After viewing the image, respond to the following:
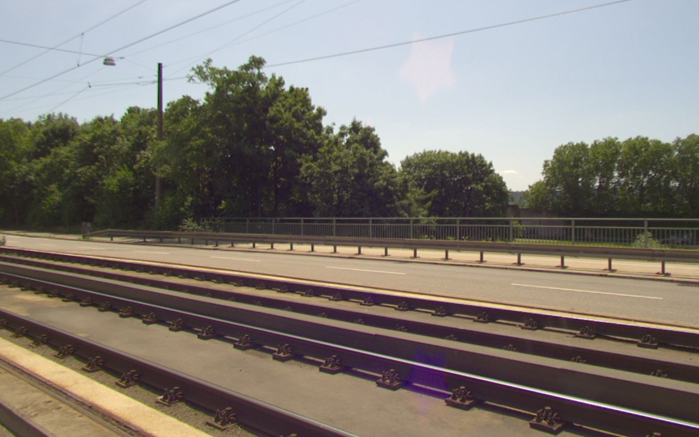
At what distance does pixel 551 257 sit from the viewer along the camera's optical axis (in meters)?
15.9

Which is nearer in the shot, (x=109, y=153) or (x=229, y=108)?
(x=229, y=108)

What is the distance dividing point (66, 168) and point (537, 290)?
62254 millimetres

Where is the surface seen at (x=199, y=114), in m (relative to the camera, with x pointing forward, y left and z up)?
(35.96, 9.71, 6.58)

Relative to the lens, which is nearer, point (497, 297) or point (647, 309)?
point (647, 309)

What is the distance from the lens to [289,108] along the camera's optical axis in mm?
34956

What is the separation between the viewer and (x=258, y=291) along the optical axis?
36.6 ft

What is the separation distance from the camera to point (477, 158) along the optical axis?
74314 millimetres

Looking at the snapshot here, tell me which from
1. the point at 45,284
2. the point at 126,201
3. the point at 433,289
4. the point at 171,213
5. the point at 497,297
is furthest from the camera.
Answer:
the point at 126,201

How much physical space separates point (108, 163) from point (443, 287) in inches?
1718

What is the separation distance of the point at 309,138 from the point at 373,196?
5.80m

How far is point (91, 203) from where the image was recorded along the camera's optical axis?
47838 mm

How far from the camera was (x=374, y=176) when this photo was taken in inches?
1305

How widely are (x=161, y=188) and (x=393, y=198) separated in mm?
18085

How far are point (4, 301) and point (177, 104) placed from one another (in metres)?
28.0

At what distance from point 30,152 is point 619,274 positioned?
78.2 metres

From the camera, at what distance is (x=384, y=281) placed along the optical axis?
13086mm

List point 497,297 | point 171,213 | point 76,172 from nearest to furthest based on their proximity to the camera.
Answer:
point 497,297 → point 171,213 → point 76,172

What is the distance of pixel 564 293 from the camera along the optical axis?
11276 mm

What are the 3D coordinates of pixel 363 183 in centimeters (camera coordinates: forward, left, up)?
(3159, -82, 198)

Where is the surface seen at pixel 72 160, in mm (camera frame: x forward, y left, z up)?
(52658, 26001, 5334)

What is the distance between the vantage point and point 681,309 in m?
9.17

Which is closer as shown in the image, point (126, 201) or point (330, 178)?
point (330, 178)
